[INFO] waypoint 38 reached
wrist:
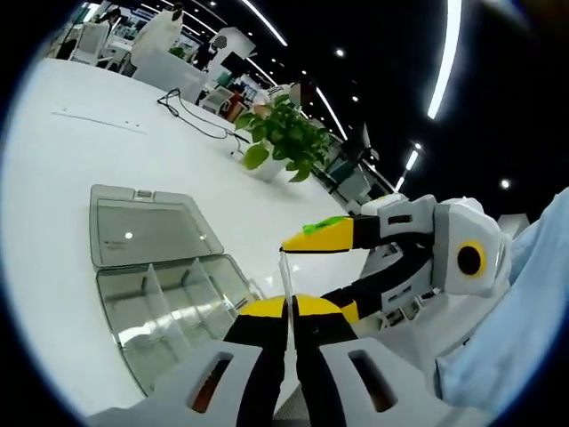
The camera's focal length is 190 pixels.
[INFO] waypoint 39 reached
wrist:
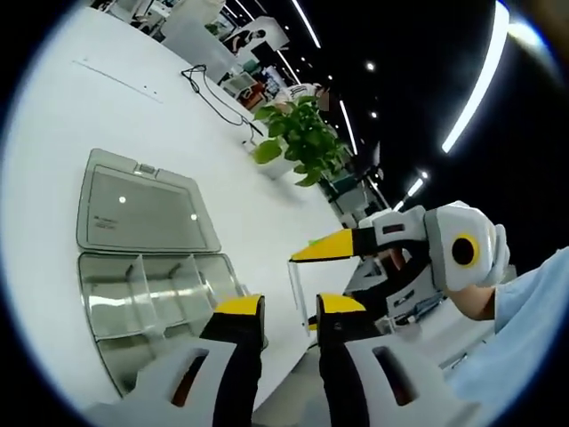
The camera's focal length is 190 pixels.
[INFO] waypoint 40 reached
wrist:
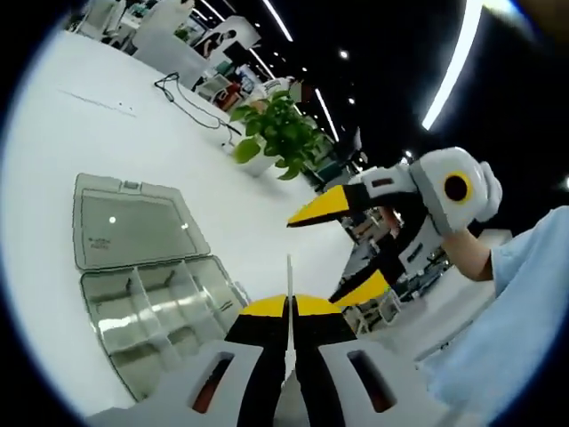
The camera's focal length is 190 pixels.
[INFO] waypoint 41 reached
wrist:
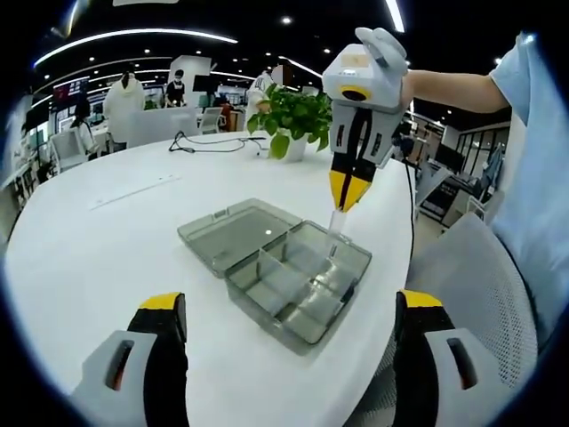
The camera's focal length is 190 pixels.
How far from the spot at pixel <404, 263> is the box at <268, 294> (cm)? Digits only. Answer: 25.9
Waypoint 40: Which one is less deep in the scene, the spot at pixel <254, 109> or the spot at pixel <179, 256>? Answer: spot at pixel <179, 256>
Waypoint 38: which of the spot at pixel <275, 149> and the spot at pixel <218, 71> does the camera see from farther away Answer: spot at pixel <218, 71>
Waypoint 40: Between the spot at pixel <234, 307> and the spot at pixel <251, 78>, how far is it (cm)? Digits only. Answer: 527.3
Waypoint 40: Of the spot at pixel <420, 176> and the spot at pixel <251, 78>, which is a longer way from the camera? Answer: spot at pixel <251, 78>
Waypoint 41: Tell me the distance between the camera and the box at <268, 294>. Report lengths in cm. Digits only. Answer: 21.3
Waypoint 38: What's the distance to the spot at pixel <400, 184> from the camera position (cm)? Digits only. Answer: 514.9
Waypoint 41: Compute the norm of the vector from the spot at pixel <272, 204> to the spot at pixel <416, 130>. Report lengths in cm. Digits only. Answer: 580.9
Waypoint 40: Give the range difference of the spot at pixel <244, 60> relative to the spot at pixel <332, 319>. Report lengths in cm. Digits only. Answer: 260.0
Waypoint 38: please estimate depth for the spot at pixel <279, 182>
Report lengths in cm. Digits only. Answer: 82.4
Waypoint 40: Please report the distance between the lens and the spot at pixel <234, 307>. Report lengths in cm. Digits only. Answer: 18.7
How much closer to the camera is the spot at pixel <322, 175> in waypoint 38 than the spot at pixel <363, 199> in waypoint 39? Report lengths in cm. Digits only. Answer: 319.2
